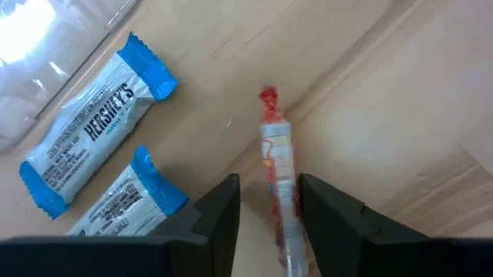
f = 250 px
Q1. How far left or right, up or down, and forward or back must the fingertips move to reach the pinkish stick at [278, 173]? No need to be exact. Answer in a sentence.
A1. 0 cm to the right, 1 cm up and 1 cm back to get there.

